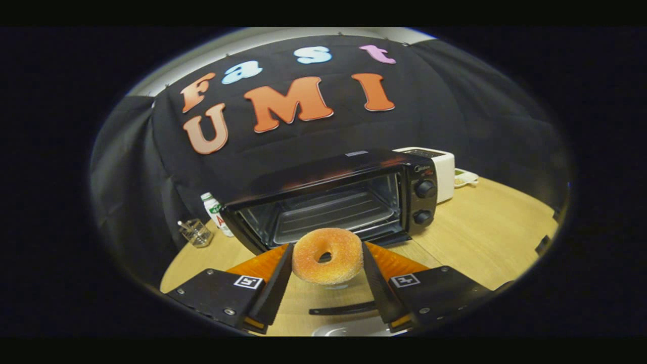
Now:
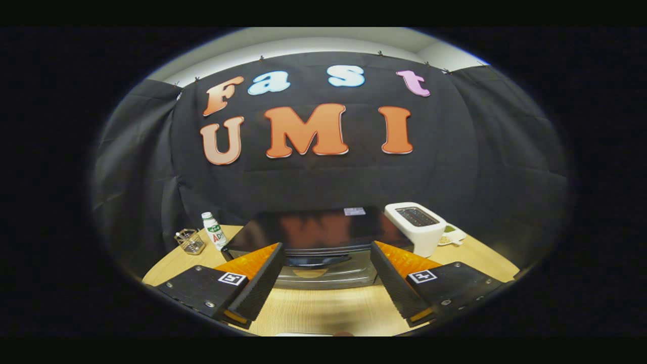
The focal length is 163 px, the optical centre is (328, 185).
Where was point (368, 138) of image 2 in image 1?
[349, 100]
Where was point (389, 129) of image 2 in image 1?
[367, 91]
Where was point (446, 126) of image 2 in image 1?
[420, 82]
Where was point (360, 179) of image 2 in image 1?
[351, 138]
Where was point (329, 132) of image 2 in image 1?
[310, 99]
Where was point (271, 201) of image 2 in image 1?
[268, 176]
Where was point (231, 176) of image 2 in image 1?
[224, 161]
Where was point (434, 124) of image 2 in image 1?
[409, 81]
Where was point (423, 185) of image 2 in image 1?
[413, 137]
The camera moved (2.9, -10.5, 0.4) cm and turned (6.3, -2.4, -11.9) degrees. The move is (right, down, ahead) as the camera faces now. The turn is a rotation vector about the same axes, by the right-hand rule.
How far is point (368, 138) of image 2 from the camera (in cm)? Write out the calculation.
In image 1: (349, 100)
Lens distortion: too large to triangulate
Depth by eye: about 66.9 cm
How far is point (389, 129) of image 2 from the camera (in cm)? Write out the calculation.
In image 1: (367, 91)
Lens distortion: too large to triangulate
Depth by eye: about 66.0 cm
